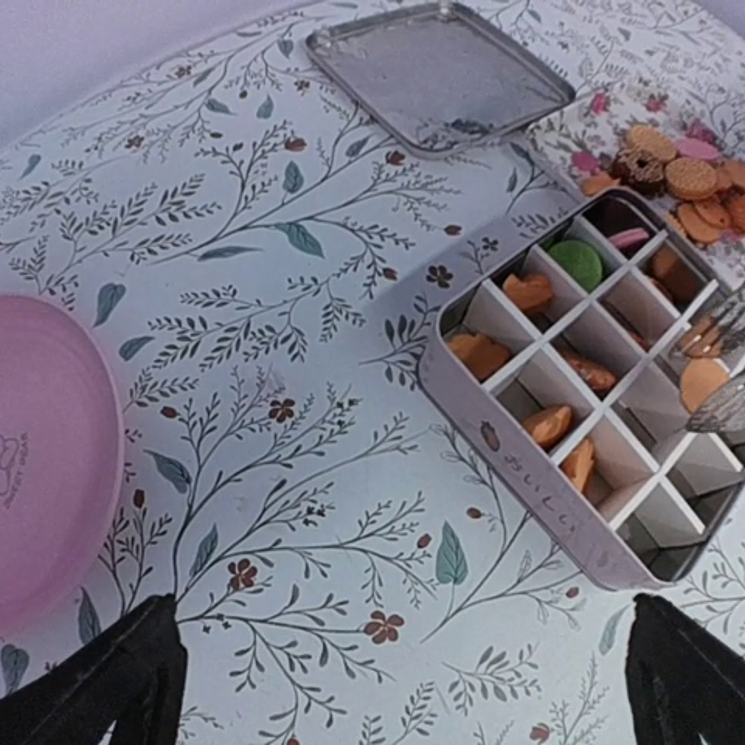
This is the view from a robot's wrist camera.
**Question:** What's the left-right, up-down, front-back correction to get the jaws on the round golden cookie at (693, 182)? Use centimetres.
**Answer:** 23.4 right, 6.2 up and 33.7 forward

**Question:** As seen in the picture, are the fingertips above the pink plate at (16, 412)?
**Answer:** no

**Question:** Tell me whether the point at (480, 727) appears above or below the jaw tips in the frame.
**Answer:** below

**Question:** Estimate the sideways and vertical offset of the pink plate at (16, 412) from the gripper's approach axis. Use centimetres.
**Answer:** 22.8 left and 4.6 down

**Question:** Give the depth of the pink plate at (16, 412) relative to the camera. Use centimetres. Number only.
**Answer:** 25.2

